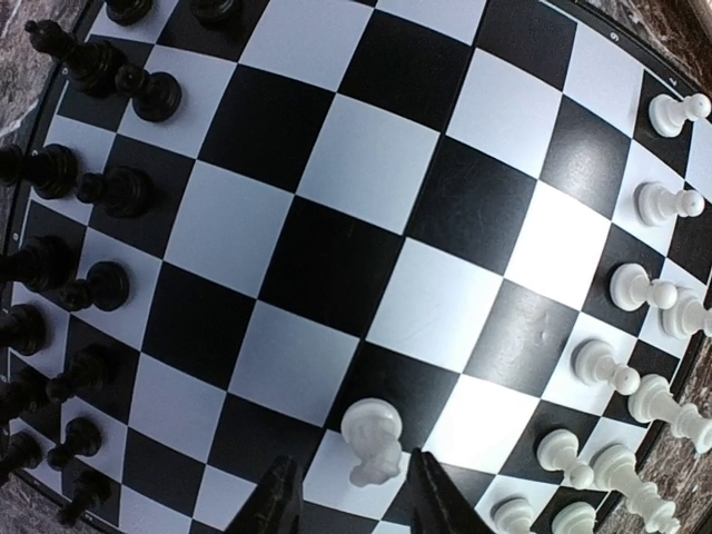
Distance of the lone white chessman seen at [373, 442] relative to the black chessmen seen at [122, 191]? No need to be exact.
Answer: Around 10 centimetres, point to point.
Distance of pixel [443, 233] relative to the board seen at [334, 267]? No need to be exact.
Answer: Around 3 centimetres, point to point.
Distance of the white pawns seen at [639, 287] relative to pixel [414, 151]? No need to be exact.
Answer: Around 8 centimetres, point to point.
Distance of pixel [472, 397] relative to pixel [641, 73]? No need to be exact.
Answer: Around 13 centimetres, point to point.
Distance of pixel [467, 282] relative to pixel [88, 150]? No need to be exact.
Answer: Around 13 centimetres, point to point.
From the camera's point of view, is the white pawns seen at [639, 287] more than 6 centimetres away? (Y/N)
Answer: Y
